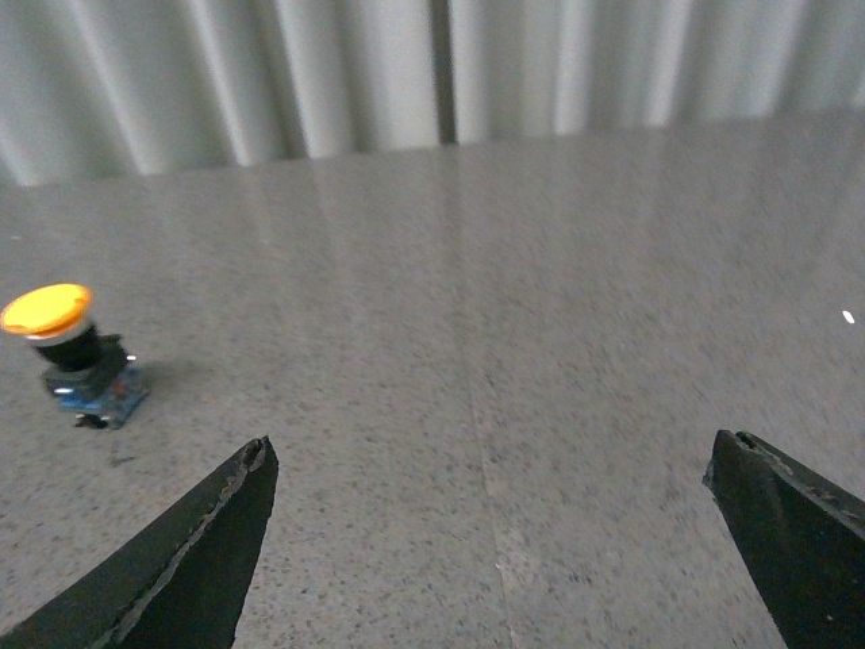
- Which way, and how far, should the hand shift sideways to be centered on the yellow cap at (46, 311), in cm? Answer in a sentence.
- Lining my fingers up with the yellow cap at (46, 311) takes a sideways move of 19.9 cm to the left.
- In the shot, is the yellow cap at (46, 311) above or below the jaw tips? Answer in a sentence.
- In the shot, the yellow cap at (46, 311) is above the jaw tips.
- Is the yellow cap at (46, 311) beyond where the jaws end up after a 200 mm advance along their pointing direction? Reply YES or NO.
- NO.
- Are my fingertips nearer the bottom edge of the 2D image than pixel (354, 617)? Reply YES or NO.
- NO.
